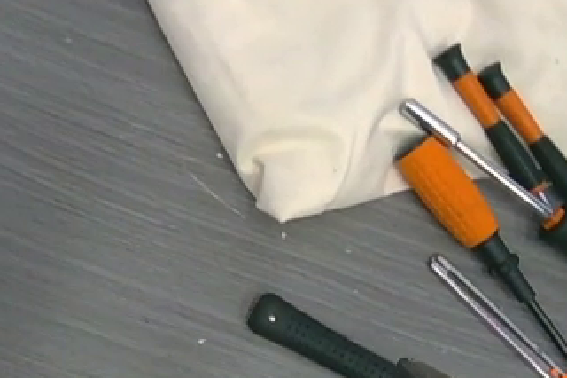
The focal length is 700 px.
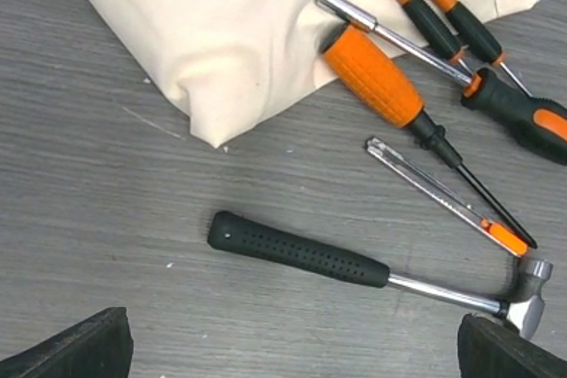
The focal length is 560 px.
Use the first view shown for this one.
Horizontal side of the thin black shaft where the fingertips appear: left
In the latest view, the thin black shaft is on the right.
